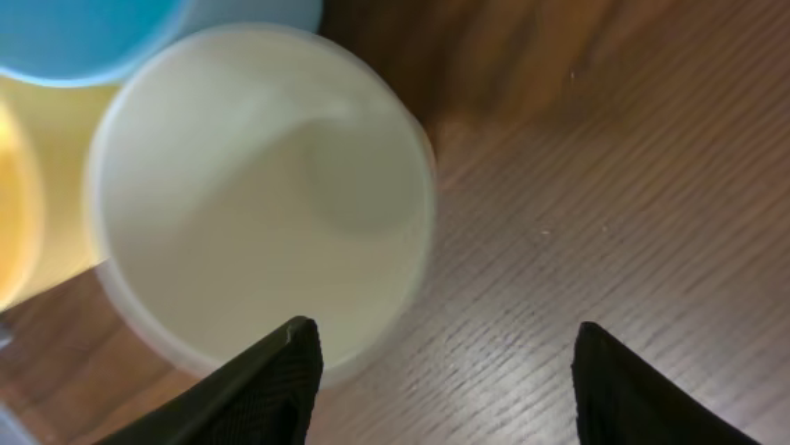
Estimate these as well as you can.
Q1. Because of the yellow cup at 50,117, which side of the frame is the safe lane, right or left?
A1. right

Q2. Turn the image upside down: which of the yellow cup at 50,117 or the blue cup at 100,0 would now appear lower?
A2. the blue cup

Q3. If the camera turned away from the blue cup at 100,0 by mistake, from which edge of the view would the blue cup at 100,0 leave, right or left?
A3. left

